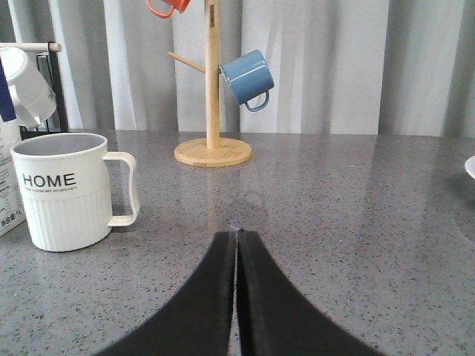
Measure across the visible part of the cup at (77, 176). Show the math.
Real span ≈ 11.6 cm
Edges: (67, 133), (93, 242)
Span in the image = √((93 - 67)² + (242 - 133)²) = 112 px
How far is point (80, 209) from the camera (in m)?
0.337
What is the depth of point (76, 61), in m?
0.745
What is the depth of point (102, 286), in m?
0.300
